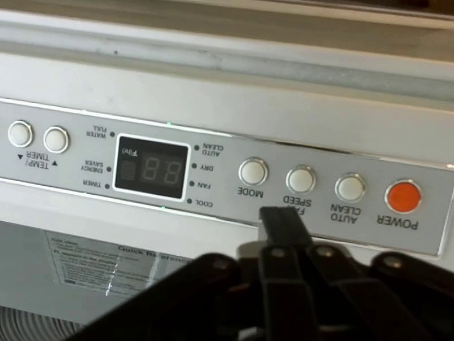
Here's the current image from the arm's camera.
<question>Quick one: tapping the display to move it farther from the orange button near column 402, row 193. right or left side, as seen in the image?</question>
<answer>right</answer>
<question>If you resized a life-size image of the orange button near column 402, row 193 to match the actual dimensions of the display, would you be enlarging it?</question>
<answer>yes</answer>
<question>A person stands across from the camera looking straight at it. To that person, is the display on the right or left side of the orange button near column 402, row 193?</question>
<answer>right</answer>
<question>If the left arm grips the display across its width and the right arm grips the orange button near column 402, row 193 the same way, which arm's gripper is open wider, left arm or right arm?</question>
<answer>left arm</answer>
